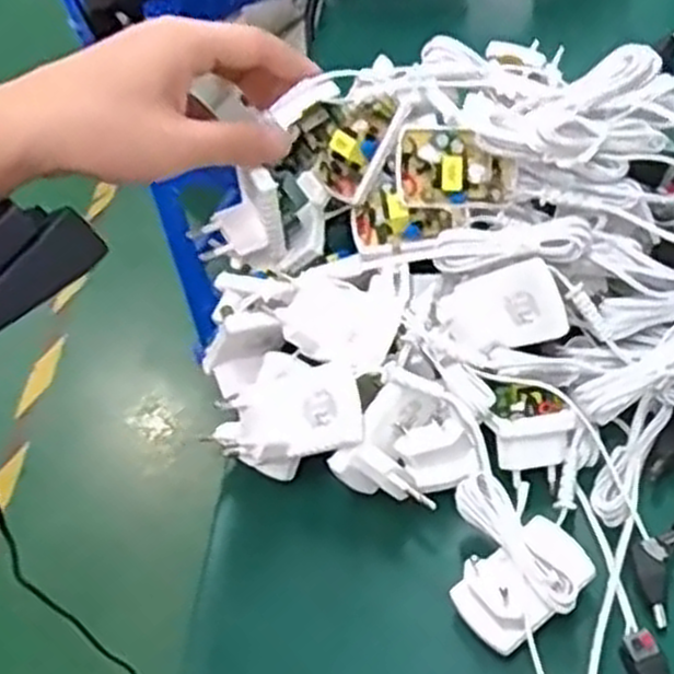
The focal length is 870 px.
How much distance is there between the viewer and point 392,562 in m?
0.411

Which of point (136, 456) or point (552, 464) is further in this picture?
point (136, 456)

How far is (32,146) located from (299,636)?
9.90 inches

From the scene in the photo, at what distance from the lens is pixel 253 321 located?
1.467 feet

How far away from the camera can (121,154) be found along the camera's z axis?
43.5 cm

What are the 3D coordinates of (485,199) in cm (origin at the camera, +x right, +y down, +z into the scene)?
(7.6, -6.9, 44.8)

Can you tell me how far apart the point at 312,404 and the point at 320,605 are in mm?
98

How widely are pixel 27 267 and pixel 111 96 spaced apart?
0.085 meters

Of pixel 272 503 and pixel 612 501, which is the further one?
pixel 272 503

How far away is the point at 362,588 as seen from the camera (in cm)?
41.1

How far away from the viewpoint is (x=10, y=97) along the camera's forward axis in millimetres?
428

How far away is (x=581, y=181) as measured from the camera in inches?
17.11

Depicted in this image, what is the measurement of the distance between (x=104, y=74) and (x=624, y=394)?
0.278m

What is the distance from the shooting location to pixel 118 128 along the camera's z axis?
42.6 cm

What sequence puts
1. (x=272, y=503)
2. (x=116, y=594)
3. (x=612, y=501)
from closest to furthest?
(x=612, y=501), (x=272, y=503), (x=116, y=594)

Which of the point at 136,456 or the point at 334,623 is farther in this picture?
the point at 136,456

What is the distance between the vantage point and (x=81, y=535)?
1468 mm

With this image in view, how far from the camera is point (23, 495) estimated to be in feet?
4.914

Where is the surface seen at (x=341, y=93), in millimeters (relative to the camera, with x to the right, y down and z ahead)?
(4, -124, 471)

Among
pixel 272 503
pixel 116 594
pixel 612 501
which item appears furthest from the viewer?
pixel 116 594

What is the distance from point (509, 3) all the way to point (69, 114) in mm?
418

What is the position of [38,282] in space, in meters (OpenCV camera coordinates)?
(-0.134, -0.023, 0.420)

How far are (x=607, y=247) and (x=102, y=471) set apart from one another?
1.215 metres
